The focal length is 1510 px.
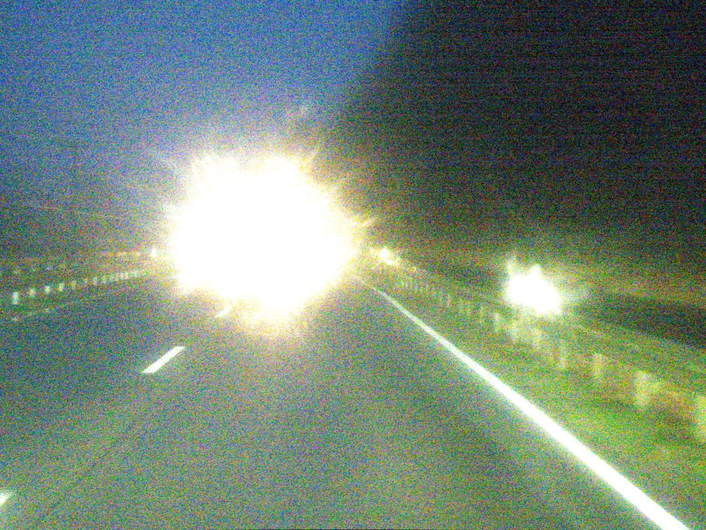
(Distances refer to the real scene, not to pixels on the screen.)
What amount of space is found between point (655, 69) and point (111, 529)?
22.6 metres

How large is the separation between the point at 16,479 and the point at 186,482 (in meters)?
1.01

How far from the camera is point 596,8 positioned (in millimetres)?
34296

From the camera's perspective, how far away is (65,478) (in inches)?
355

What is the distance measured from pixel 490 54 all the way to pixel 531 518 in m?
38.5

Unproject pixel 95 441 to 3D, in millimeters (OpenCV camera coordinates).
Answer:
(-1847, 1259, 10851)

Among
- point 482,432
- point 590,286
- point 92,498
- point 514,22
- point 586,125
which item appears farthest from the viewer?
point 514,22

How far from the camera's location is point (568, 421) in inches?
484

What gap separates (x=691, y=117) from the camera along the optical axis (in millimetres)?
24745

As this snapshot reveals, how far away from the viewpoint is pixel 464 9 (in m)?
40.2

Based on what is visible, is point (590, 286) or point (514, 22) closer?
point (590, 286)

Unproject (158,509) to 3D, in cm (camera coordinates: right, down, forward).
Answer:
(-104, 130, 808)

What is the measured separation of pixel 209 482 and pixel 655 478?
2712 mm

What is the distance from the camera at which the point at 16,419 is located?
476 inches

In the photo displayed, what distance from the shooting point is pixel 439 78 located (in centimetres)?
5763

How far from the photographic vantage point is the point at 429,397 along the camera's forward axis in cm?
1378

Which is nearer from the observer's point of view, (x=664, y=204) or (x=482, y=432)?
(x=482, y=432)

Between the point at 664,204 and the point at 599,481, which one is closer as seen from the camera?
the point at 599,481

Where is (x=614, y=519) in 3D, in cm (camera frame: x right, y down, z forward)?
(137, 132, 796)

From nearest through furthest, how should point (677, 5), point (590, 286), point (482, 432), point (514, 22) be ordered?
point (482, 432), point (590, 286), point (677, 5), point (514, 22)

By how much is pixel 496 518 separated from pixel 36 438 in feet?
14.0

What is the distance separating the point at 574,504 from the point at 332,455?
2370 mm

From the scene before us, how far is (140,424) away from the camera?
38.6ft
